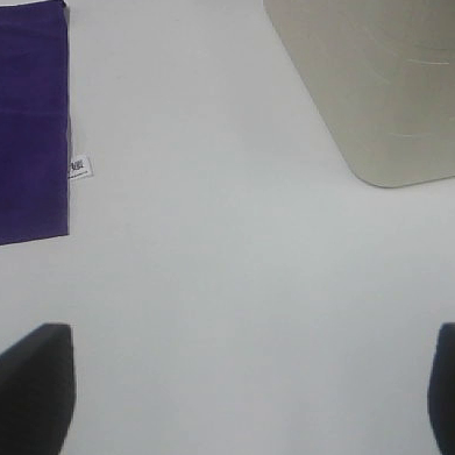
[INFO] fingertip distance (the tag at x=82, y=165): 0.386m
